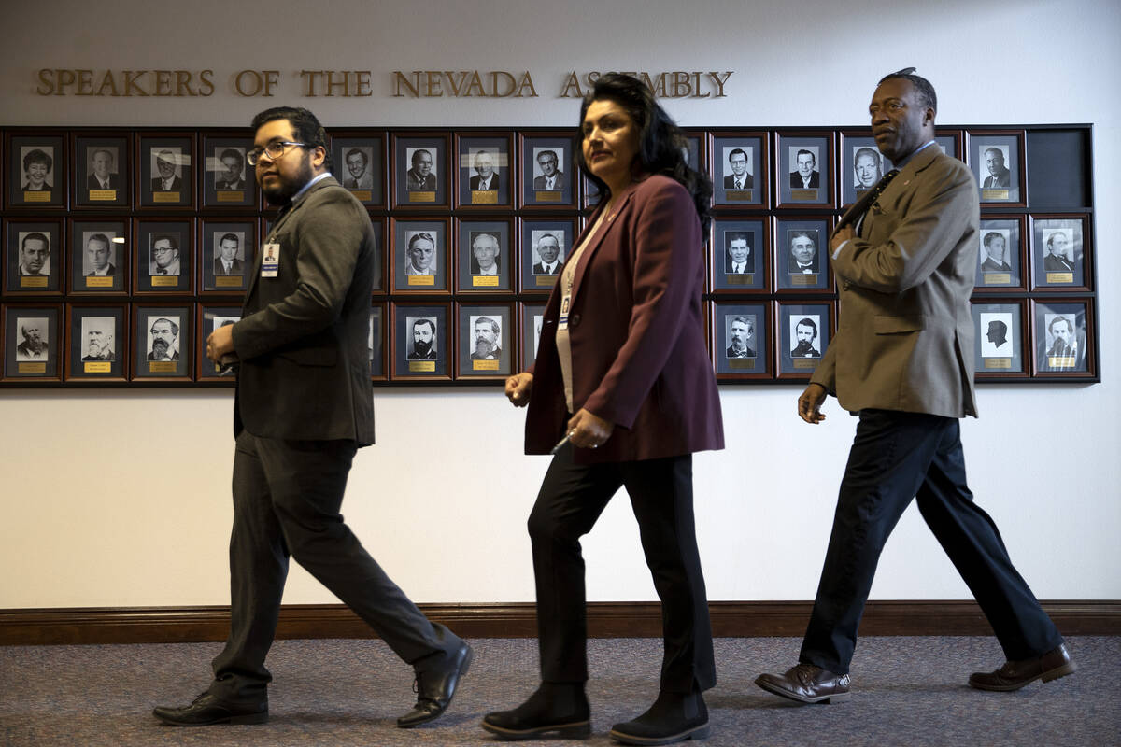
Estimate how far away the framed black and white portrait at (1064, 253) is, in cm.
416.4
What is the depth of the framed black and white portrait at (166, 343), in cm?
408.6
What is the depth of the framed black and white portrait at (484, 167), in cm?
415.2
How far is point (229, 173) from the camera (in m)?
4.113
